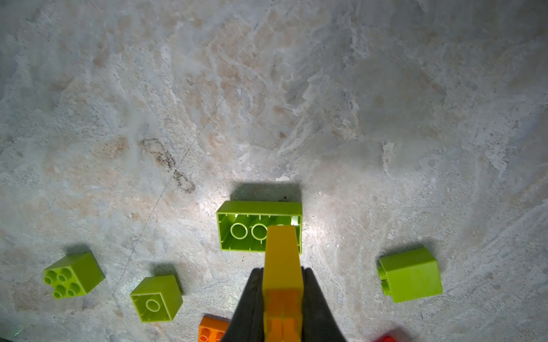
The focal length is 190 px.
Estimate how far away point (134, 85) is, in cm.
14.1
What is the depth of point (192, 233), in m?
0.17
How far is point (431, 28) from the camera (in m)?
0.12
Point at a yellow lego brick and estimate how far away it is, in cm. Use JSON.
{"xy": [282, 276], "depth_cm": 7.5}
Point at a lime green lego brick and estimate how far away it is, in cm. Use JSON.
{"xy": [73, 276], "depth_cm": 17.5}
